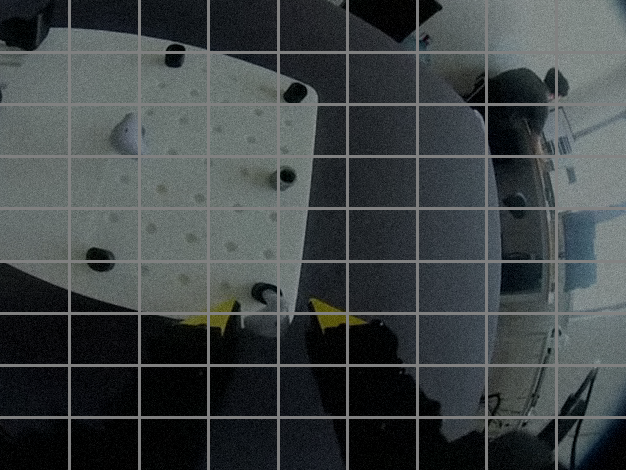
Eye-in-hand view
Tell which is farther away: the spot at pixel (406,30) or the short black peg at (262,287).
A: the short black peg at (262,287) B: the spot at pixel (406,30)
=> B
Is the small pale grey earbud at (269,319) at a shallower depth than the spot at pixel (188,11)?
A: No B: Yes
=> B
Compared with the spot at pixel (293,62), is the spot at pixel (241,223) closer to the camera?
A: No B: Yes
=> B
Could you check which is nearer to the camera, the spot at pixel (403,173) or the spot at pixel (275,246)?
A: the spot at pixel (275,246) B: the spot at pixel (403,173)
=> A
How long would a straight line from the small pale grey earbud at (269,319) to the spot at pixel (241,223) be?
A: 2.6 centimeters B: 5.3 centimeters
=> B
